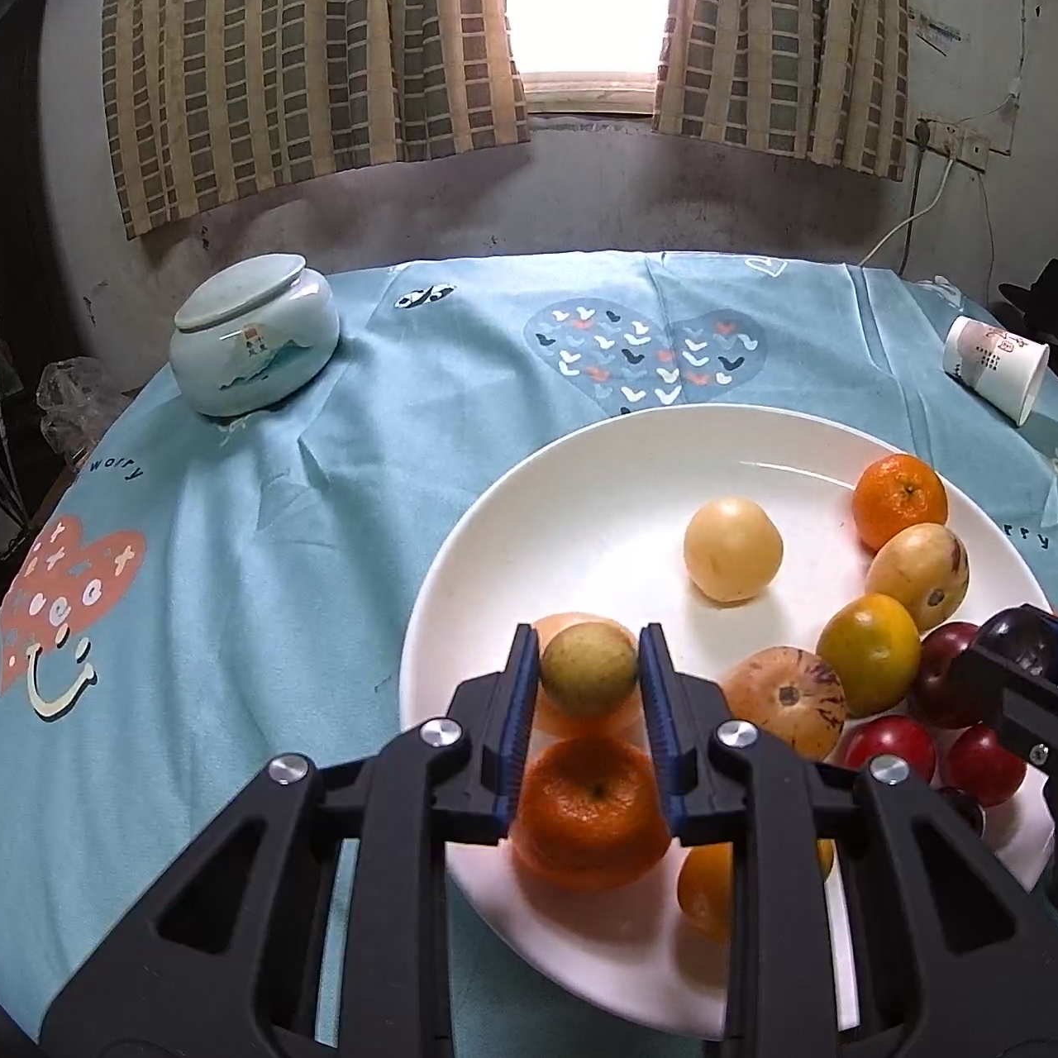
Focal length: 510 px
With respect to the orange at pixel column 588, row 828, is the paper cup on the right or the left as seen in the photo?
right
Fingers open to 60 millimetres. Is the small yellow fruit at pixel column 731, row 545 too wide for them? True or false?
false
Does the paper cup have to move farther from or closer to the camera to get to the small yellow fruit at pixel column 731, row 545?
closer
Horizontal direction for moving the large white plate at pixel column 583, row 526 to the paper cup? (left/right)
right
Should the large white plate at pixel column 583, row 526 go down or up in the frame in order to reach the orange at pixel column 588, row 828?
down
In the frame, which way do you look from the small yellow fruit at pixel column 731, row 545 to find the paper cup: down or up?
up
The paper cup: which way does the small yellow fruit at pixel column 731, row 545 have to move to get there, right or left?
right
Thinking about the orange at pixel column 588, row 828, would the paper cup need to go farther away from the camera or closer to the camera to end up in the same spot?
closer
